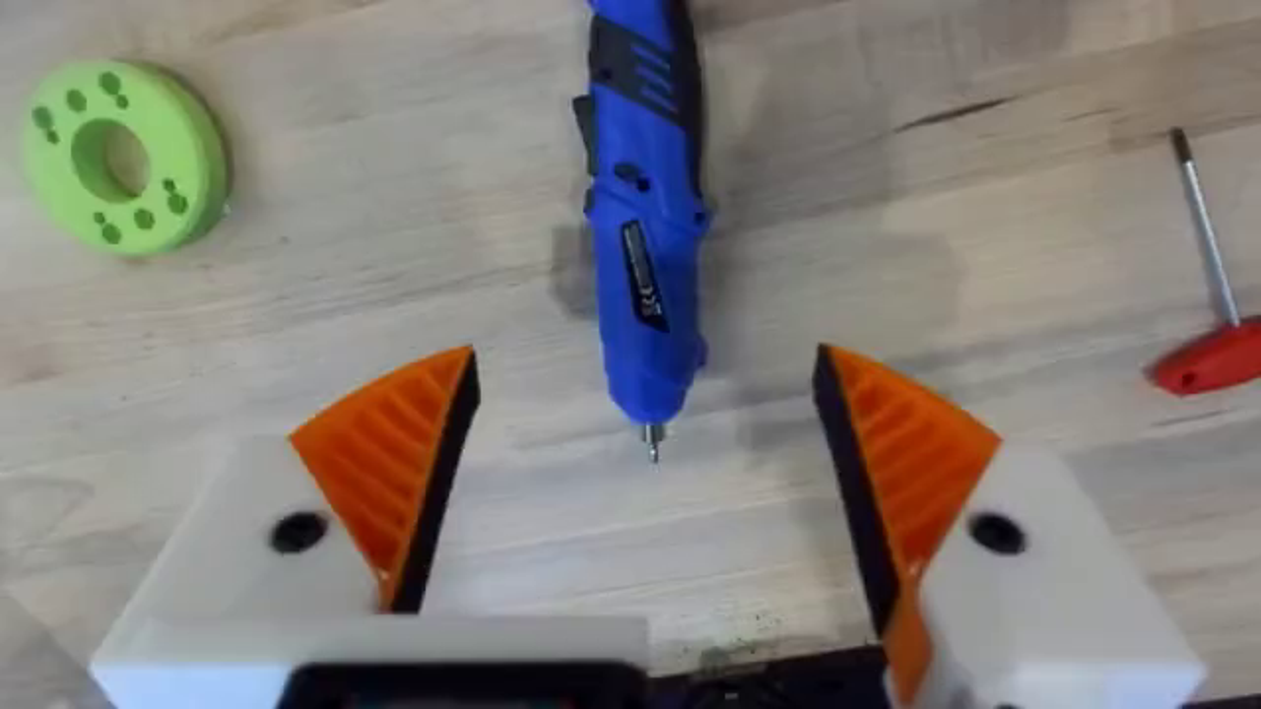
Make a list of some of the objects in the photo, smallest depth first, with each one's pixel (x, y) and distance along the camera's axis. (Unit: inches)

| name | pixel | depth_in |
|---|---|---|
| blue electric screwdriver | [641, 115] | 11.8 |
| green plastic ring | [71, 113] | 12.8 |
| red handled screwdriver | [1230, 355] | 13.3 |

